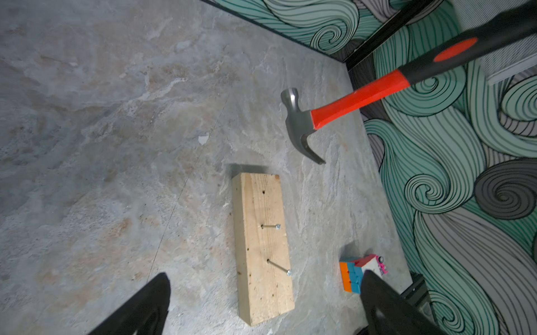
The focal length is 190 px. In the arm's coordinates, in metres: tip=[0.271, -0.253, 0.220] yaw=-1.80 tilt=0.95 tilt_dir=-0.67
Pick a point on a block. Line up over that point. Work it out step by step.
Block: at (263, 283)
Going straight down, the gripper lands at: (187, 258)
Offset right in the image ≈ 0.103 m
Offset up in the image ≈ -0.032 m
Image right, in the arm's axes = (cos(yaw), sin(yaw)) = (cos(-1.80), sin(-1.80)) = (-0.227, -0.974)
Image up, in the arm's axes = (-sin(yaw), cos(yaw)) = (0.974, -0.227)
Move = offset right * image right + offset up * image up = 0.103 * (-0.227, -0.974) + (-0.032) * (0.974, -0.227) = (-0.055, -0.093) m
Goal = tip + move = (0.271, -0.253) + (-0.055, -0.093) = (0.216, -0.346) m
Length of the move = sqrt((-0.055)^2 + (-0.093)^2) = 0.108 m
Lined up to begin with (within 0.02 m)? 0.108 >= 0.02, so no
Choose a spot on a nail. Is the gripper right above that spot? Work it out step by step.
Nail: at (288, 271)
Going straight down, the gripper lands at: (187, 258)
Offset right in the image ≈ 0.110 m
Offset up in the image ≈ -0.014 m
Image right, in the arm's axes = (cos(yaw), sin(yaw)) = (cos(-1.80), sin(-1.80)) = (-0.227, -0.974)
Image up, in the arm's axes = (-sin(yaw), cos(yaw)) = (0.974, -0.227)
Move = offset right * image right + offset up * image up = 0.110 * (-0.227, -0.974) + (-0.014) * (0.974, -0.227) = (-0.039, -0.104) m
Goal = tip + move = (0.271, -0.253) + (-0.039, -0.104) = (0.232, -0.357) m
Length of the move = sqrt((-0.039)^2 + (-0.104)^2) = 0.111 m
Lined up (within 0.02 m)? 0.111 >= 0.02, so no
